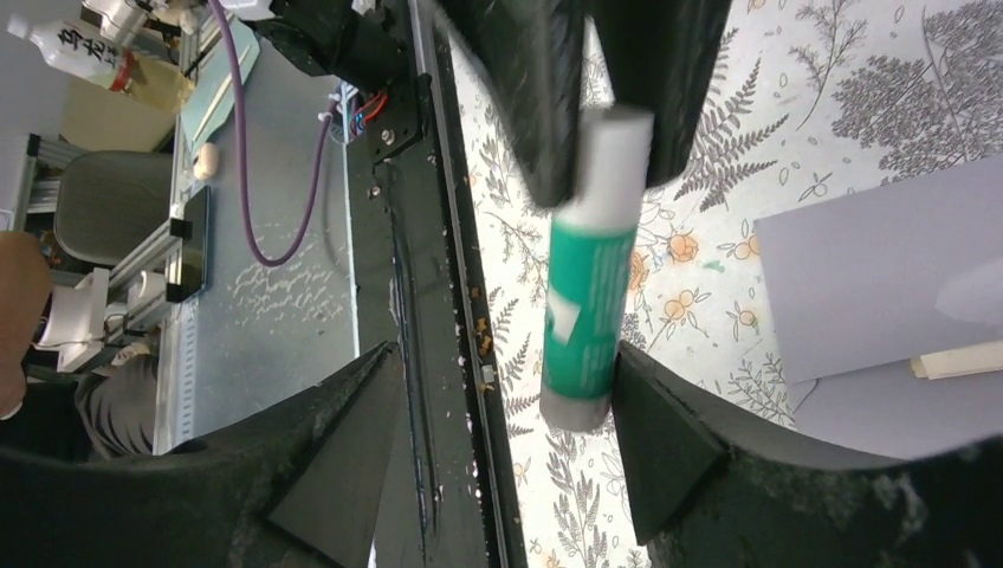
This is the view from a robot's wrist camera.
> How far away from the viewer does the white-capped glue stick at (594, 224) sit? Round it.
4 inches
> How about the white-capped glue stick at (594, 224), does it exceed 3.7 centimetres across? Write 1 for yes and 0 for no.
0
